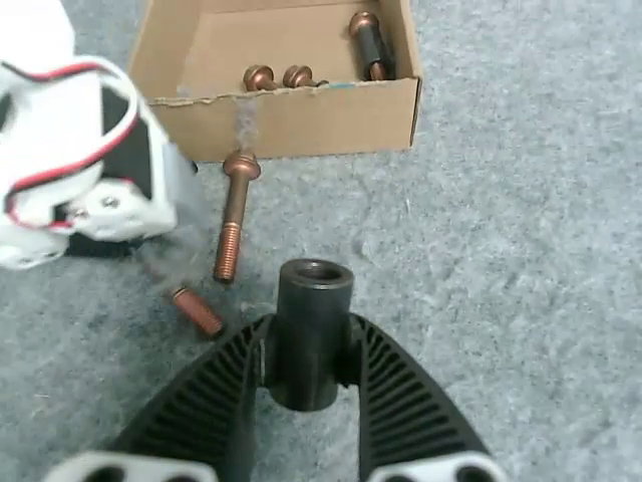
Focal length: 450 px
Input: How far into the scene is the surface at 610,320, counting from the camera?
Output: About 20.2 cm
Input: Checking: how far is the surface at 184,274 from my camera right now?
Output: About 22.8 cm
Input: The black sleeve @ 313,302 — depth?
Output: About 10.4 cm
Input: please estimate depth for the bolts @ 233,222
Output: About 23.3 cm
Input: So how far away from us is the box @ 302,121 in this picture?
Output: About 23.9 cm
